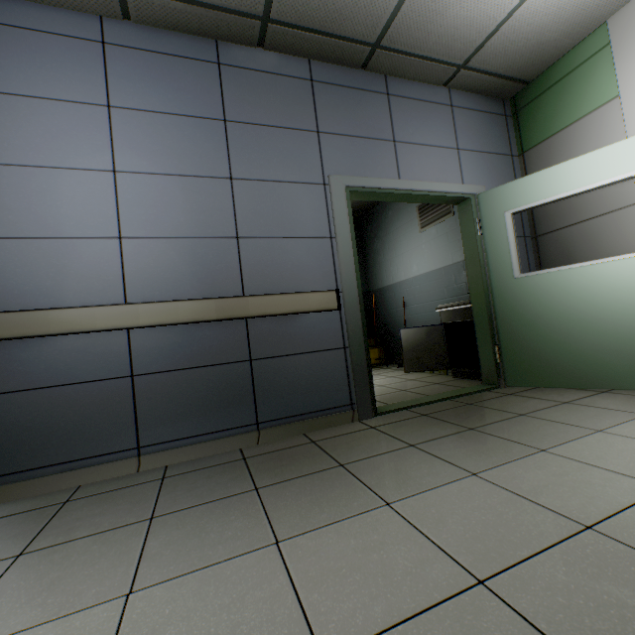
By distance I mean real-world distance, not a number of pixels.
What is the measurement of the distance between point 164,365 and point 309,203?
5.77 ft

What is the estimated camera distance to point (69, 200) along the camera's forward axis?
217 centimetres

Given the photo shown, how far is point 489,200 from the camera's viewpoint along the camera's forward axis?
3.27 m

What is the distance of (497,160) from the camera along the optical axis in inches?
143

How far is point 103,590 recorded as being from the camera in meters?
1.08

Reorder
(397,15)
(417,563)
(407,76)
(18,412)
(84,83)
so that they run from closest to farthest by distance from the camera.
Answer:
(417,563), (18,412), (84,83), (397,15), (407,76)

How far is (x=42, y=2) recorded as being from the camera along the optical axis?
2.21m

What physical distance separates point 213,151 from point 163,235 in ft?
2.65

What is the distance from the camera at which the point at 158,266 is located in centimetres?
232

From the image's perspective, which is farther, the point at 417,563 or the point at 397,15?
the point at 397,15

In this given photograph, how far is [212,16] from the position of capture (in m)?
2.43

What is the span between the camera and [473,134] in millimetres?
3547

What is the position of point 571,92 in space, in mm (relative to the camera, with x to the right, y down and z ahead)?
(2561, -2262, 3195)

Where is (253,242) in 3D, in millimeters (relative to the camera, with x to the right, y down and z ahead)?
(-520, -608, 2578)

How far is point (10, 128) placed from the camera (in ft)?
6.86

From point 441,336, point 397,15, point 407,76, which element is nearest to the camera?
point 397,15

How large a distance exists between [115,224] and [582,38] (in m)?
4.51

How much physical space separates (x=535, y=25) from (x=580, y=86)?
0.79m

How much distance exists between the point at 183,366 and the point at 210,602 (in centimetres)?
158

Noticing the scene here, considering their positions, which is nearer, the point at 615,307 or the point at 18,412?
the point at 18,412

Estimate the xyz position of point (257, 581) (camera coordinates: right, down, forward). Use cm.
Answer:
(-20, 86, 104)

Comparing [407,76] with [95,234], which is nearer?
[95,234]

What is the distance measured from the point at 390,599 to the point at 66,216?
2722mm
